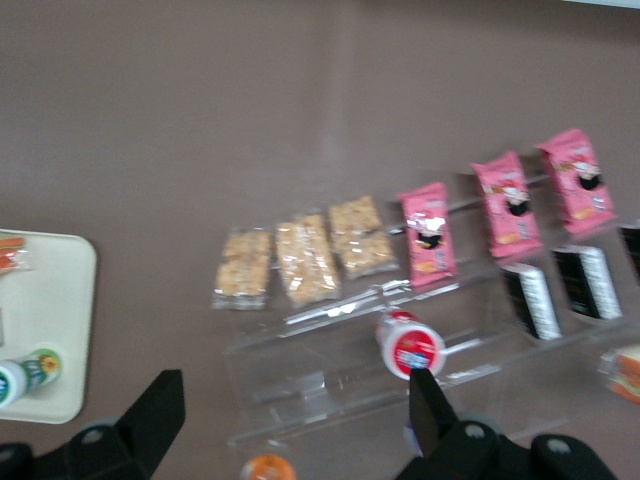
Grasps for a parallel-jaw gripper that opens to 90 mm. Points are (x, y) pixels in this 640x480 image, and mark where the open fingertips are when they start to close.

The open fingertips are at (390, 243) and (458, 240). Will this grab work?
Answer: Yes

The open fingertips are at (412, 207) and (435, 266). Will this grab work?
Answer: No

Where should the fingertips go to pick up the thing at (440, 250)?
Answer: [[396, 240], [450, 233]]

